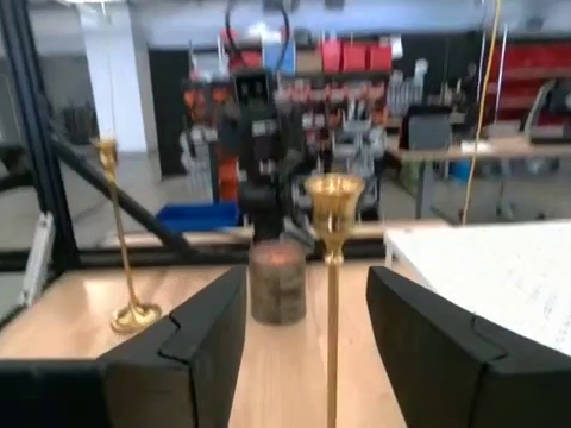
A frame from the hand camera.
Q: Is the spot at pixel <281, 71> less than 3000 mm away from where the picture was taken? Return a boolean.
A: True
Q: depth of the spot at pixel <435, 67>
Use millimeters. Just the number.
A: 3871
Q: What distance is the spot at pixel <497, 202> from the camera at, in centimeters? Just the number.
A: 349.6
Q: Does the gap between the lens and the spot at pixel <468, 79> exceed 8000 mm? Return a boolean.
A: False
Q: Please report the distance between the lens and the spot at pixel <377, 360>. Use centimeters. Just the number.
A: 43.1
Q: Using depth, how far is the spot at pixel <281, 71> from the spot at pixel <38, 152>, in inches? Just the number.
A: 66.2
